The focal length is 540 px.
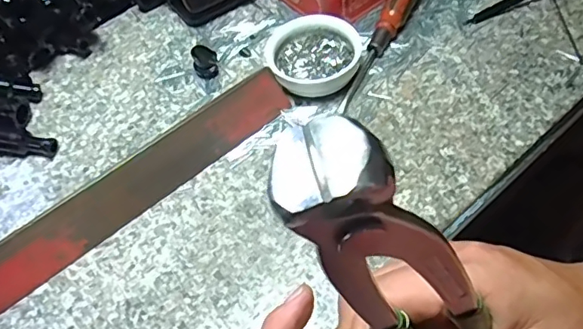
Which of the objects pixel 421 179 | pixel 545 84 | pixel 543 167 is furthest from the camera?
pixel 543 167

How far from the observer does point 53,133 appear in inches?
17.09

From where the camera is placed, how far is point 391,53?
442mm

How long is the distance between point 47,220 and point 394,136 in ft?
0.80

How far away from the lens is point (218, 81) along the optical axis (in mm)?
448

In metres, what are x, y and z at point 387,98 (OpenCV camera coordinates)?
(0.074, -0.051, 0.415)

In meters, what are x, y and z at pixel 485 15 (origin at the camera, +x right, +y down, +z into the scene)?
(0.165, -0.127, 0.457)

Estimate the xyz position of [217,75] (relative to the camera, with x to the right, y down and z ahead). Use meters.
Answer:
(-0.061, -0.073, 0.451)

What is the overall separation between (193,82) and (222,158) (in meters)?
0.09

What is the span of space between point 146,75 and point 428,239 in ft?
1.26

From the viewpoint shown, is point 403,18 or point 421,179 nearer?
point 421,179

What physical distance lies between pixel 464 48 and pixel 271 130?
6.81 inches

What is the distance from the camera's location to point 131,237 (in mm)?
370

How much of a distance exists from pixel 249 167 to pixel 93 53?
201mm

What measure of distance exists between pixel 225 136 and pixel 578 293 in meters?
0.26

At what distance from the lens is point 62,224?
363mm

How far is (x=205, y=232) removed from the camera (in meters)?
0.36

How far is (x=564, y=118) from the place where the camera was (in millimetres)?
391

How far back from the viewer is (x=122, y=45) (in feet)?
1.60

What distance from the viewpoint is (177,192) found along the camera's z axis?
386 millimetres

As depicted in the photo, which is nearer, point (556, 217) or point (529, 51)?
point (529, 51)

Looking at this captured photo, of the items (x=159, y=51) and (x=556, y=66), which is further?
(x=159, y=51)

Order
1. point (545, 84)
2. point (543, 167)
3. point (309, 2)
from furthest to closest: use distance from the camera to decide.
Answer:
point (543, 167) → point (309, 2) → point (545, 84)
